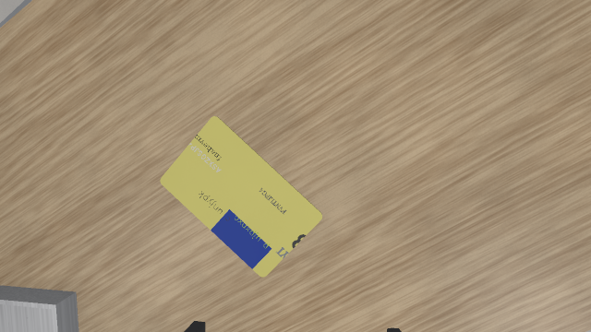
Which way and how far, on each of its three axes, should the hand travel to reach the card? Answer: left: 33 mm, up: 51 mm, forward: 51 mm
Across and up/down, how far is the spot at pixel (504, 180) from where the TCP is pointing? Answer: right: 109 mm, up: 64 mm
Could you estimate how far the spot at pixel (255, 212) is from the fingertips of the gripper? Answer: 70 mm
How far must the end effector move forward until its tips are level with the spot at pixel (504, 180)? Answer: 34 mm
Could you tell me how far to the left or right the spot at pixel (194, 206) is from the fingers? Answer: left: 61 mm
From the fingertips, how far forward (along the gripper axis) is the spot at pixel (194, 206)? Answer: 55 mm
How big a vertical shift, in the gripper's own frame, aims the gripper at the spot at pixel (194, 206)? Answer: up: 45 mm
